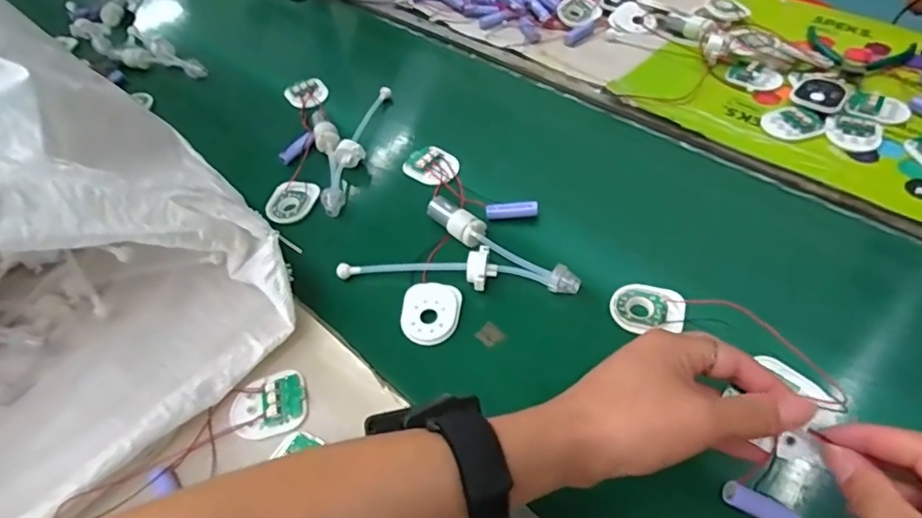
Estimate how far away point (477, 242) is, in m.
0.491
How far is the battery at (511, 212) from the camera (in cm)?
53.0
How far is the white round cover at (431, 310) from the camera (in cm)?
46.9
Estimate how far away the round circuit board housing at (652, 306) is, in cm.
45.3
